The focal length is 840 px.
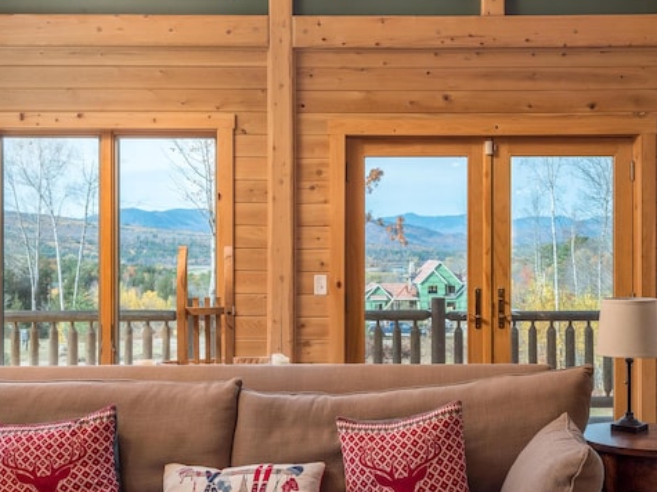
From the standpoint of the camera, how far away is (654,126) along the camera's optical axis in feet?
15.6

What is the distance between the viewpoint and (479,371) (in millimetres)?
2868

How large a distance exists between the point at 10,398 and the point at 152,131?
2508 mm

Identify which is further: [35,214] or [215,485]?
[35,214]

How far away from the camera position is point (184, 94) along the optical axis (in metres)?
4.88

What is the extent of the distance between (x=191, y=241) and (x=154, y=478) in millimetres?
2526

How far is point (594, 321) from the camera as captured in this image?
16.0 ft

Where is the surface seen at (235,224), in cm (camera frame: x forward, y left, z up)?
(487, 53, 12)

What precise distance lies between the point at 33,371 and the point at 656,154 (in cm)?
356

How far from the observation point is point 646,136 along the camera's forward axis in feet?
15.6

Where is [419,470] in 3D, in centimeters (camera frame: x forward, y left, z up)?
(243, -27, -65)

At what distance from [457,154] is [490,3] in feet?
2.87

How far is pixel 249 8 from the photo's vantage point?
4867 mm

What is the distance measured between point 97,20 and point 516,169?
255 centimetres

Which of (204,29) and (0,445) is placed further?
(204,29)

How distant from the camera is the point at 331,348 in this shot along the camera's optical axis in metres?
4.82

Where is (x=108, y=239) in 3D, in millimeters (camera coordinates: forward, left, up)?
(4973, 1283, 36)

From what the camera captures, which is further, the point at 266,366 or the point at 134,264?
the point at 134,264

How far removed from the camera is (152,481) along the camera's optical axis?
8.66 ft

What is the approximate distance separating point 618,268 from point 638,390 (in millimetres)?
710

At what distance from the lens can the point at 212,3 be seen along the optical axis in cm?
488
